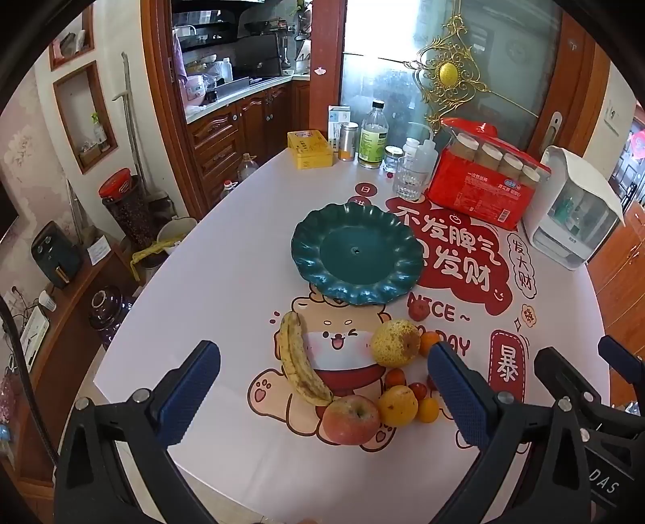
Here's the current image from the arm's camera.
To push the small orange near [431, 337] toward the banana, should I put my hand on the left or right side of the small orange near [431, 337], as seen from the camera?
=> Right.
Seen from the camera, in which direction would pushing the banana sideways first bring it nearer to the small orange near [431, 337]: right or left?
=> Right.
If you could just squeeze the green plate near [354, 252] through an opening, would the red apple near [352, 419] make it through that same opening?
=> Yes.
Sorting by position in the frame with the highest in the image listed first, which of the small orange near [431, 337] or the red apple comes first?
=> The small orange.
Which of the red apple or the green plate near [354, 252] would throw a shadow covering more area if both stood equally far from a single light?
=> The green plate.
